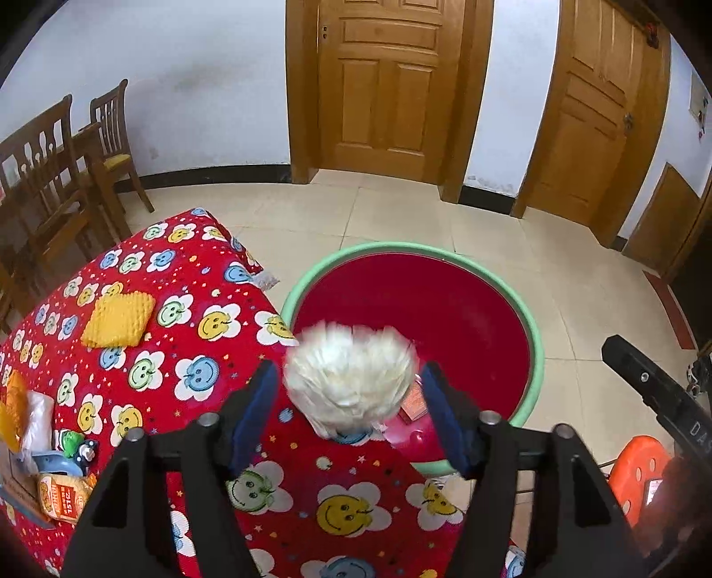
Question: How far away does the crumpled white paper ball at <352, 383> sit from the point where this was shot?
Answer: About 109 mm.

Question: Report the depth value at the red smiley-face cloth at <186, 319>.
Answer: About 192 mm.

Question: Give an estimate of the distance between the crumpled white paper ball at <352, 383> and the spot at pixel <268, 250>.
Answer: About 1091 mm.

